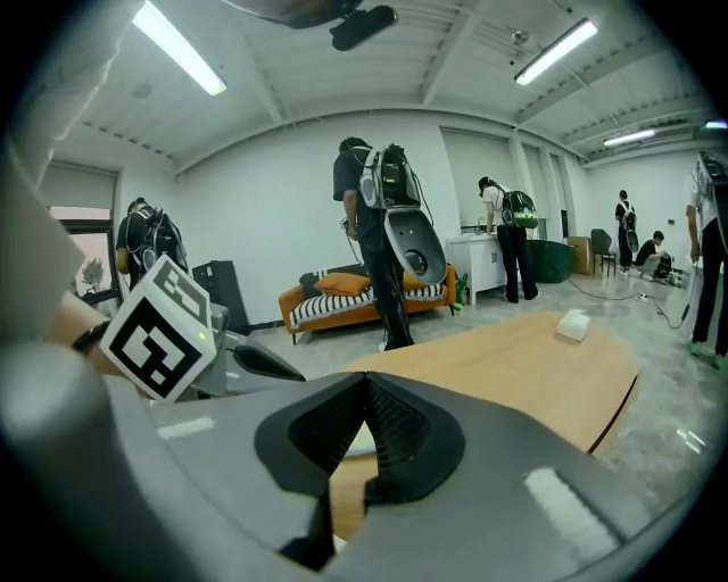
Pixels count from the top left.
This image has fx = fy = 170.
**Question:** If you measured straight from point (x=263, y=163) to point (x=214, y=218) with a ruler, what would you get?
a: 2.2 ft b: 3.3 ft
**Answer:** b: 3.3 ft

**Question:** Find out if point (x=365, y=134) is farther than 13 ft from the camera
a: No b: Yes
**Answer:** a: No

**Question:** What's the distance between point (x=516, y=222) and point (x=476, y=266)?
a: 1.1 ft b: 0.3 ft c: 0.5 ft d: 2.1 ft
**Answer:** d: 2.1 ft

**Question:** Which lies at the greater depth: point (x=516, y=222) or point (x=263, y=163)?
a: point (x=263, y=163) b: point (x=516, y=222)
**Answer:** a: point (x=263, y=163)

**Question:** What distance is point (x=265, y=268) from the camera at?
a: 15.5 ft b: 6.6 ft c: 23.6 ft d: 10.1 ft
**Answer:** b: 6.6 ft

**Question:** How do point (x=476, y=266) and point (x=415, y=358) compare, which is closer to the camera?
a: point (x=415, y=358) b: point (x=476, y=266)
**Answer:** a: point (x=415, y=358)

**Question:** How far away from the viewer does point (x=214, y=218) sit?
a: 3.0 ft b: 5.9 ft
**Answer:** b: 5.9 ft

